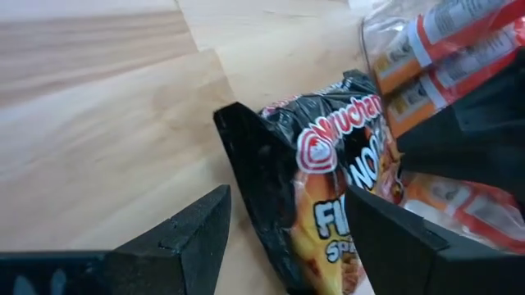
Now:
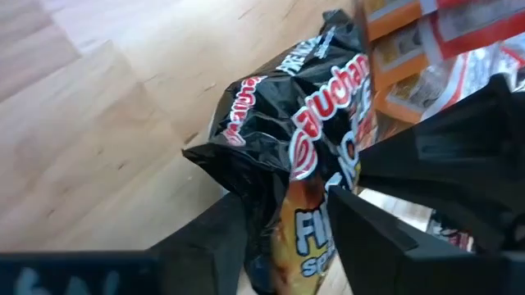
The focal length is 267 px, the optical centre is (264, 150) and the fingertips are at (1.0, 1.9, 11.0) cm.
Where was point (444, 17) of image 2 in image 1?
[439, 69]
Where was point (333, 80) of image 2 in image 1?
[350, 106]
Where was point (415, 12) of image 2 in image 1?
[415, 67]
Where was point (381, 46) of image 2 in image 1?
[393, 102]
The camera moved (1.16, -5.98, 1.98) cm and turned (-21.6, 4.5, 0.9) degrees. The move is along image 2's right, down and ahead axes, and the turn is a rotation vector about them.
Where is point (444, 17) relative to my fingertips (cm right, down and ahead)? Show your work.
Match in image 1: (439, 69)
Lens distortion: small
With the camera's turn undone = (439, 69) rotated by (21.6, -4.5, -0.9) degrees = (441, -57)
Disparity in y = -57 - 17 = -74 px
Pixels from centre = -57 - 150 = -207 px
Depth = (focal length * move down - pixels from centre * move ahead) / disparity = (267 * (-5.98) - (-207) * 1.98) / (-74) = (-1596.66 - (-409.86)) / (-74) = -1186.8 / (-74) = 16.0 cm
Right of the camera ≈ 10.9 cm
Down from the camera ≈ -8.0 cm
From the fingertips = (right, down, depth) - fingertips = (10.9, -8.0, 16.0) - (1.0, 1.9, 11.0) = (9.9, -9.9, 5.0) cm
Would closing now pinch that exact spot? no
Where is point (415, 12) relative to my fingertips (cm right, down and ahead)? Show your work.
Match in image 1: (415, 67)
Lens distortion: small
With the camera's turn undone = (415, 67) rotated by (21.6, -4.5, -0.9) degrees = (415, -60)
Disparity in y = -60 - 12 = -72 px
Pixels from centre = -60 - 150 = -210 px
Depth = (focal length * move down - pixels from centre * move ahead) / disparity = (267 * (-5.98) - (-210) * 1.98) / (-72) = (-1596.66 - (-415.8)) / (-72) = -1180.86 / (-72) = 16.4 cm
Right of the camera ≈ 9.4 cm
Down from the camera ≈ -8.6 cm
From the fingertips = (right, down, depth) - fingertips = (9.4, -8.6, 16.4) - (1.0, 1.9, 11.0) = (8.4, -10.5, 5.4) cm
Would closing now pinch that exact spot? no
